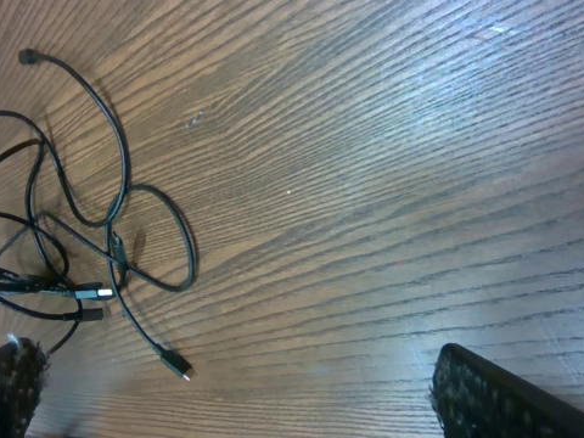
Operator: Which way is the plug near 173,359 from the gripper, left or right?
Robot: It's left for the plug near 173,359.
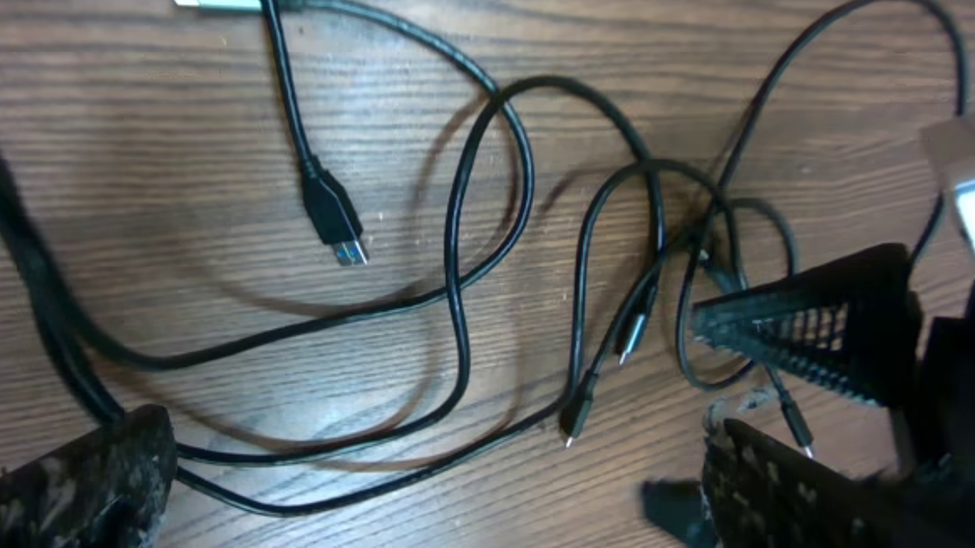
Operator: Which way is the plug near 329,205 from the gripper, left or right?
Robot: It's left for the plug near 329,205.
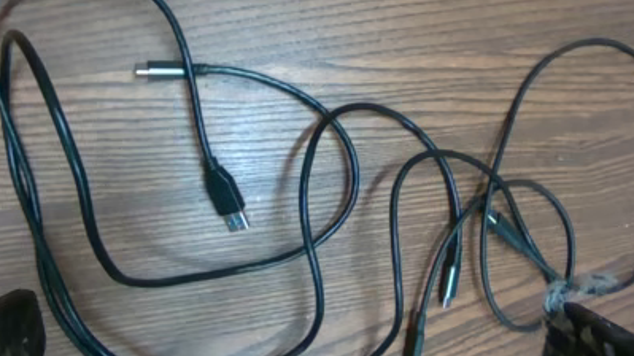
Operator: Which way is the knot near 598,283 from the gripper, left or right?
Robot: It's right for the knot near 598,283.
